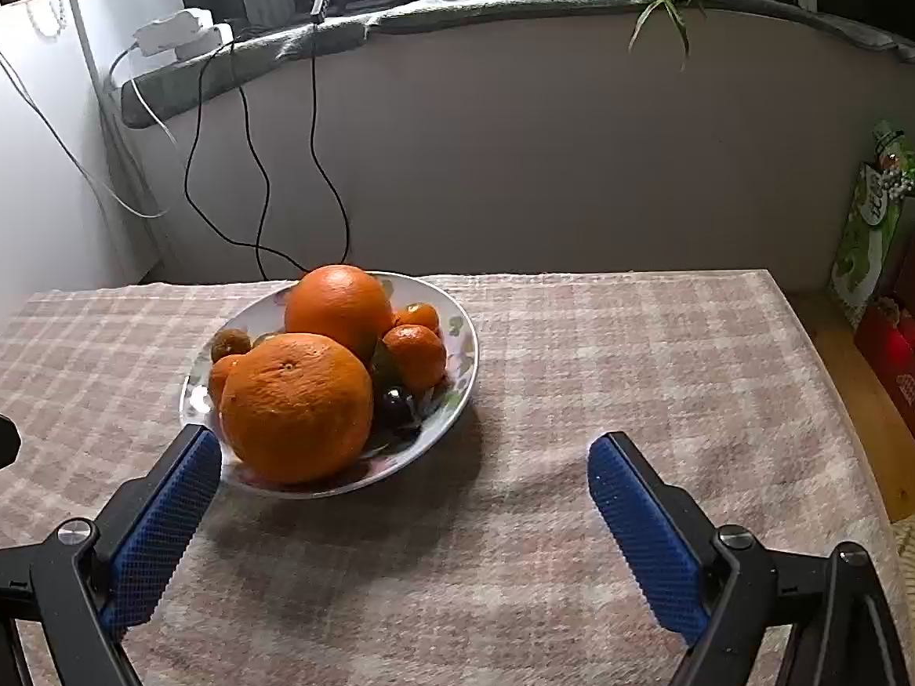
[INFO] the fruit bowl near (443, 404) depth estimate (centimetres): 24.0
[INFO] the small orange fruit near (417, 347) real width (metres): 0.026
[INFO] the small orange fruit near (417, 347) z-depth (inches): 9.7
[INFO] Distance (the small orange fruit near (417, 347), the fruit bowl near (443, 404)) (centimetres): 3.2
